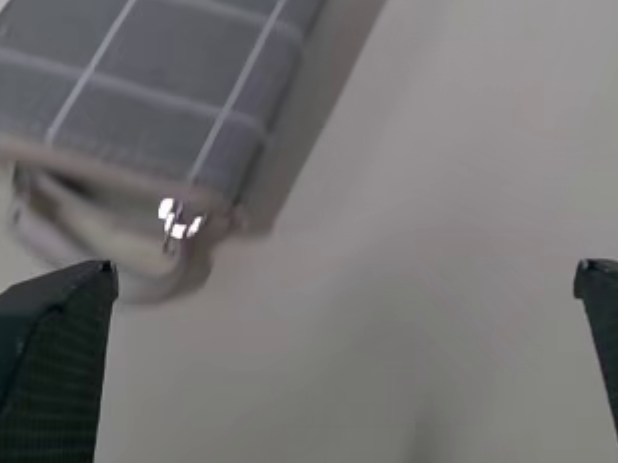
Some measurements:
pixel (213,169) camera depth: 19.6 cm
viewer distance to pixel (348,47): 23.5 cm
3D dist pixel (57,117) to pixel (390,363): 10.8 cm
